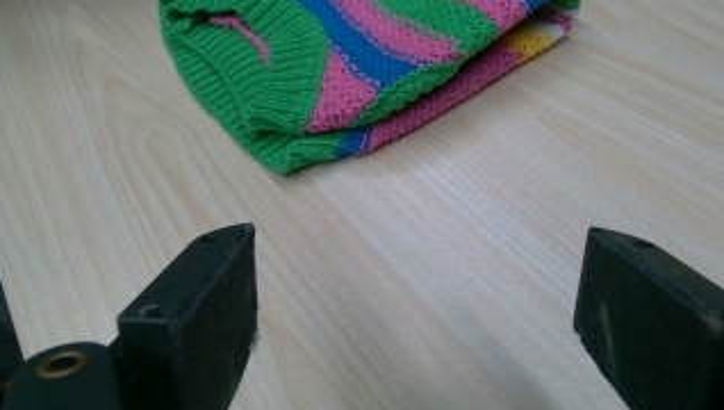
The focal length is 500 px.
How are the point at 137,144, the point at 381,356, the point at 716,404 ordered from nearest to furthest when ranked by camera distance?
the point at 716,404, the point at 381,356, the point at 137,144

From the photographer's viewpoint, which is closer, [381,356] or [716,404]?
[716,404]

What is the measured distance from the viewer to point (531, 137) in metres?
0.169

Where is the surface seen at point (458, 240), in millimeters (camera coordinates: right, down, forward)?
(30, 11, 150)

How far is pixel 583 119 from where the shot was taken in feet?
0.555

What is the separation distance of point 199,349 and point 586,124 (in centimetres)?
14.7

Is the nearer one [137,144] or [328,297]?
[328,297]

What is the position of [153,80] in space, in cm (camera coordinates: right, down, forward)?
(-9.4, -5.6, 22.6)

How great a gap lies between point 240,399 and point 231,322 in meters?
0.064

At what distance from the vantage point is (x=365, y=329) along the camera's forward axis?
0.140 meters

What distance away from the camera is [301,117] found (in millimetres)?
173

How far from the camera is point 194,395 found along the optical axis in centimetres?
6.8

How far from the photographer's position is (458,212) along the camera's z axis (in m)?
0.156

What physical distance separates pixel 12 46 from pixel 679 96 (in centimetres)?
31.6

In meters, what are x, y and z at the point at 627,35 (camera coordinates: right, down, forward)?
(0.102, -0.065, 0.189)

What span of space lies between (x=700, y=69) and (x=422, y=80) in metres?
0.099

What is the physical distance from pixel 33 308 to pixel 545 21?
20.9cm

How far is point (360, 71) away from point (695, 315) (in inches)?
5.34

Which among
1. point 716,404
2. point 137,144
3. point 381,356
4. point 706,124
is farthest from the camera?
point 137,144

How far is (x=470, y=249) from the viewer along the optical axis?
148 mm

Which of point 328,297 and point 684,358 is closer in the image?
point 684,358

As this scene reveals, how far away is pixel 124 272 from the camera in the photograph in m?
0.167

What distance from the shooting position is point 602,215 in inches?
5.77
